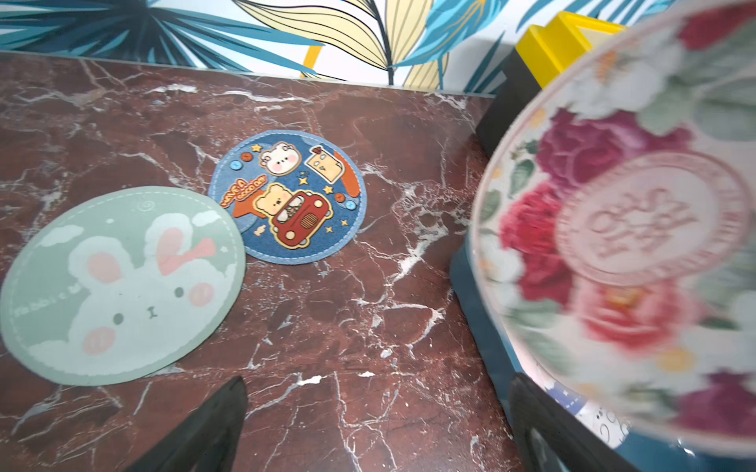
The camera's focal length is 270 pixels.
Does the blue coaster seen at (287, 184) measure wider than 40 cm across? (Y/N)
N
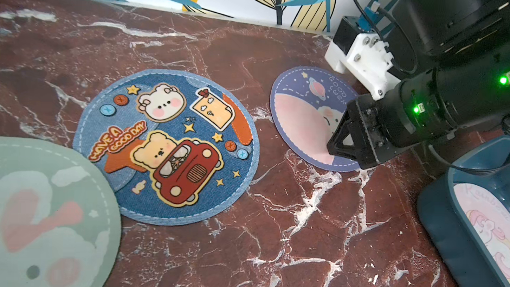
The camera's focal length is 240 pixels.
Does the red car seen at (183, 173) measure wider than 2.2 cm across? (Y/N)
Y
